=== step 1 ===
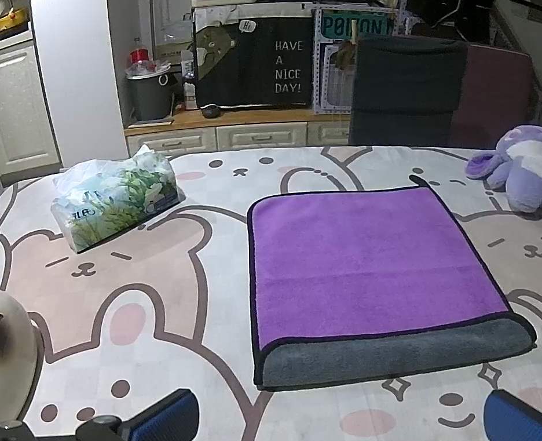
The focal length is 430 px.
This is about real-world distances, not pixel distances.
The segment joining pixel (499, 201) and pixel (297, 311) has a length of 0.409 meters.
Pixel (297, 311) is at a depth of 0.458 meters.
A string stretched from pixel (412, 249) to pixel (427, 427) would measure 0.254 meters.
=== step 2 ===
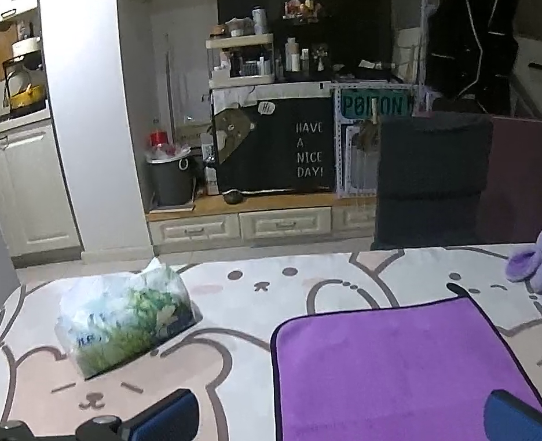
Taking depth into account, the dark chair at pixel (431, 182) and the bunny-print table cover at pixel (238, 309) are 0.916 meters apart.
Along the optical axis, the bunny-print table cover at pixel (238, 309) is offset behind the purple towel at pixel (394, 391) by 0.174 meters.
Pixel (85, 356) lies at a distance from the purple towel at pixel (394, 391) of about 0.371 meters.
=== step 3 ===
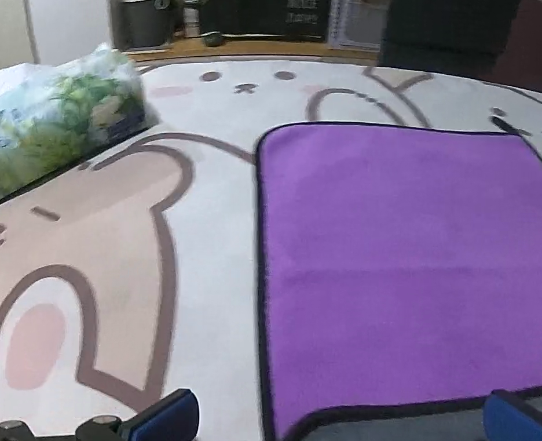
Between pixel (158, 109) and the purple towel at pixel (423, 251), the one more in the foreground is the purple towel at pixel (423, 251).
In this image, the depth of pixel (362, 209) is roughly 0.314 meters.
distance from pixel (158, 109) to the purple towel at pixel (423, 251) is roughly 0.308 meters
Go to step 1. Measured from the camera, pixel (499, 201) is 0.638 meters away.
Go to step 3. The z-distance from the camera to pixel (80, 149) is 0.366 meters.
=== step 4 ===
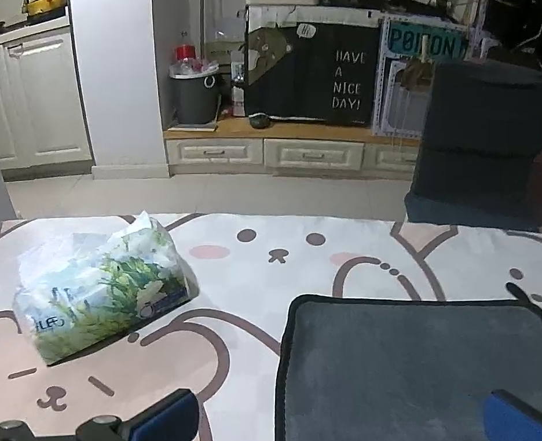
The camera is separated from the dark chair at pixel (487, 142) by 1.096 meters.
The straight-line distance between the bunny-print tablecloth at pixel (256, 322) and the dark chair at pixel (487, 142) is 0.962 meters.
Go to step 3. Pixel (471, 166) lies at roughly 0.365 meters from the camera.
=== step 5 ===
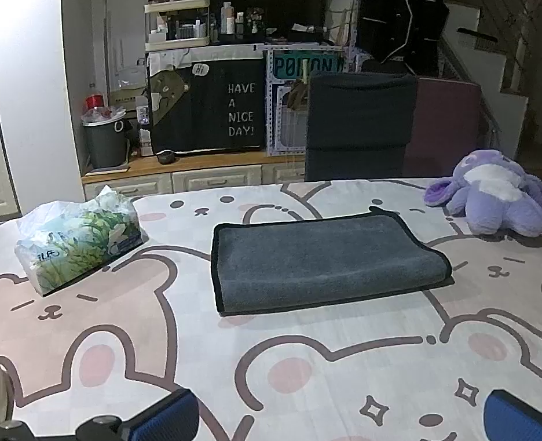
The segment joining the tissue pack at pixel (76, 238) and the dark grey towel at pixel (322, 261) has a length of 0.336 meters.
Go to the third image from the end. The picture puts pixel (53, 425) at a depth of 0.197 meters.
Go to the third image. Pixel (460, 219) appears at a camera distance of 0.311 meters.
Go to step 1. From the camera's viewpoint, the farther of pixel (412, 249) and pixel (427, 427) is pixel (412, 249).
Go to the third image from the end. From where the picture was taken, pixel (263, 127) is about 0.409 meters away.
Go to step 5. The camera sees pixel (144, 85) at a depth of 2.463 meters.
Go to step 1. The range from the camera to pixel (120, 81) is 2.165 meters.
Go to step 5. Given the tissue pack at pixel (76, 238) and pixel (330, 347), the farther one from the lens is the tissue pack at pixel (76, 238).
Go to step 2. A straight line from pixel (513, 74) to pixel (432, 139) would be 1.112 meters long.
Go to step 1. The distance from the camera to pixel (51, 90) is 2.084 meters.
